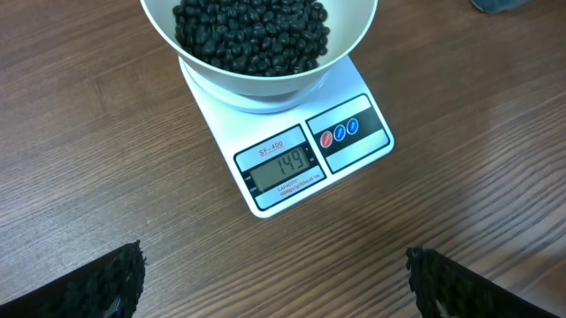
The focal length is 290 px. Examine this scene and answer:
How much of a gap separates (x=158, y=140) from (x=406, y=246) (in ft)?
0.830

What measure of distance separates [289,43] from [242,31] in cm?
3.9

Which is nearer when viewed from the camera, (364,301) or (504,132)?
(364,301)

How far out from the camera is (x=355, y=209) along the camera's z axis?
273 mm

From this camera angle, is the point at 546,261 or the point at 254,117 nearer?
the point at 254,117

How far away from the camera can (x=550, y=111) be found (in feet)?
1.056

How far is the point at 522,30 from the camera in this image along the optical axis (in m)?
0.342

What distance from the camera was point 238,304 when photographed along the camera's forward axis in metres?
0.244

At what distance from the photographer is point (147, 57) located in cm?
28.2

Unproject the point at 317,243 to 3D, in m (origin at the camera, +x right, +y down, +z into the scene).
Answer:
(0.031, 0.076, 0.262)

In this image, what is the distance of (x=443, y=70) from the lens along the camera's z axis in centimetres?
31.8

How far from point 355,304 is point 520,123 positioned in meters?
0.267

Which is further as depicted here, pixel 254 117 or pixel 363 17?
pixel 254 117

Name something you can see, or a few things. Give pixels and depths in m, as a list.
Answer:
- round white bowl (354, 36): 0.203 m
- small white digital scale (354, 154): 0.266 m
- shiny black beans (252, 31): 0.232 m

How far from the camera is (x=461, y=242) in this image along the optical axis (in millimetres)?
278

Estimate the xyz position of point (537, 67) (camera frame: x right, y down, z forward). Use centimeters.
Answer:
(29.7, -10.8, 33.3)

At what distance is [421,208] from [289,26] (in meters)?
0.210

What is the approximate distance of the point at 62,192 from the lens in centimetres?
24.7
